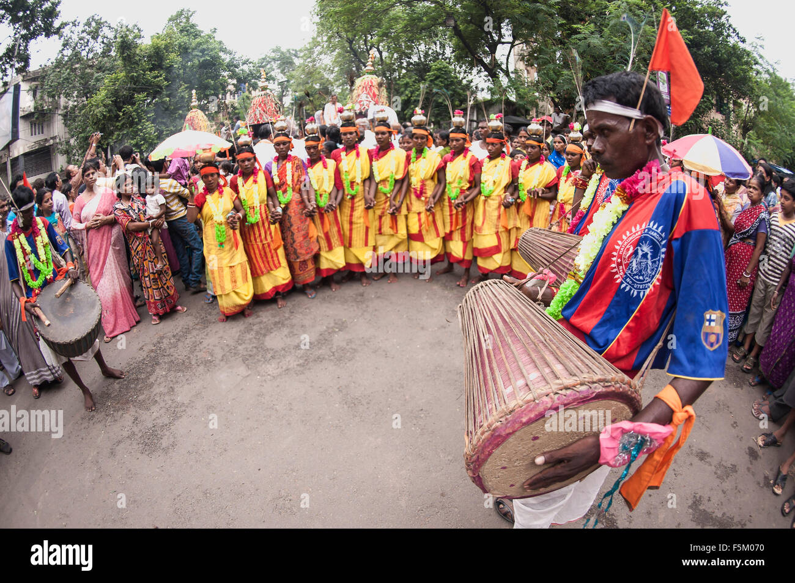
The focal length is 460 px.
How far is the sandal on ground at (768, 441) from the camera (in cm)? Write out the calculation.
Edges: (756, 443), (781, 441)
Actual span ≈ 20.4 cm
Apparent span = √((781 - 756)² + (443 - 441)²) = 25 px
Distance = focal length × actual span / apparent span = 460 × 20.4 / 25 = 375.4 cm
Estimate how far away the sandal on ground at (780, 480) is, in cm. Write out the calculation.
Edges: (783, 472), (774, 494)
Actual span ≈ 17.3 cm
Apparent span = √((783 - 774)² + (494 - 472)²) = 24 px
Distance = focal length × actual span / apparent span = 460 × 17.3 / 24 = 331.6 cm
